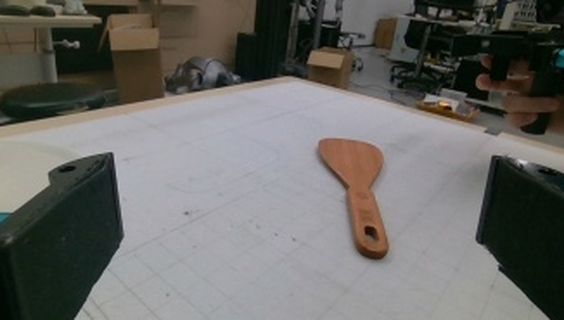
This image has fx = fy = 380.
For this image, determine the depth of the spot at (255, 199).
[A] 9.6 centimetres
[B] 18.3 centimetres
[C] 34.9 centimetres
C
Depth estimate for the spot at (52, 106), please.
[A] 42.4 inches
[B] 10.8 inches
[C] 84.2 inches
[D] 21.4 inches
A
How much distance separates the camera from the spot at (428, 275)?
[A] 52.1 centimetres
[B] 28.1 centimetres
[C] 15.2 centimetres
B
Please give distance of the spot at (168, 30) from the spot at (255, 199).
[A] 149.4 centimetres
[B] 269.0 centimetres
B
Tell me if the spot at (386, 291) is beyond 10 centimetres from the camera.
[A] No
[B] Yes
B
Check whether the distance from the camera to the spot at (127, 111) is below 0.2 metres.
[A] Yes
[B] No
B
